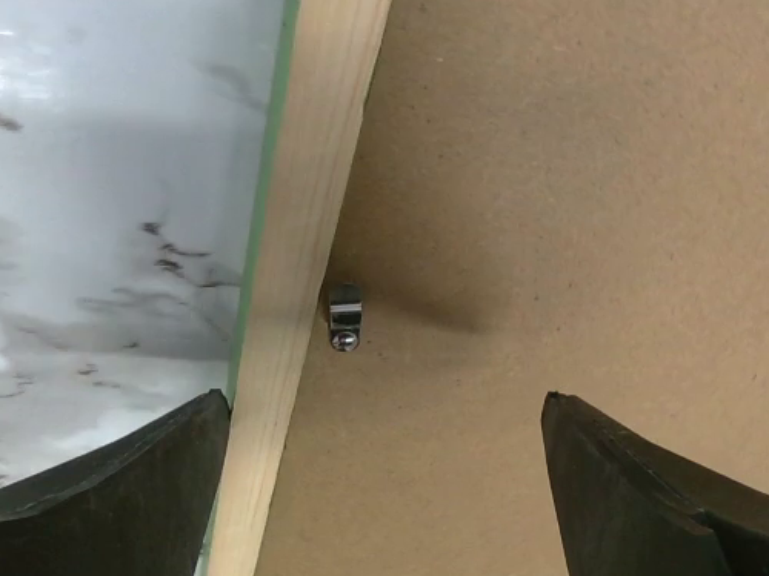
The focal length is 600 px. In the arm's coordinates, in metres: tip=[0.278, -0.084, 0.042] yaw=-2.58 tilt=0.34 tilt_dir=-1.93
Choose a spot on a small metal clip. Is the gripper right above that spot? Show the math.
Small metal clip: at (345, 295)
Spot straight below the gripper: (370, 351)
Error right in the picture ≈ -0.006 m
Error up in the picture ≈ 0.021 m
Picture right, in the arm's axes = (cos(yaw), sin(yaw)) = (cos(-2.58), sin(-2.58)) = (-0.846, -0.533)
Picture up, in the arm's axes = (-sin(yaw), cos(yaw)) = (0.533, -0.846)
Move = error right * picture right + error up * picture up = -0.006 * (-0.846, -0.533) + 0.021 * (0.533, -0.846) = (0.016, -0.015) m
Goal = tip + move = (0.278, -0.084) + (0.016, -0.015) = (0.294, -0.099) m
Distance to move = sqrt(0.016^2 + (-0.015)^2) = 0.022 m
Lined up (within 0.02 m)? 0.022 >= 0.02, so no
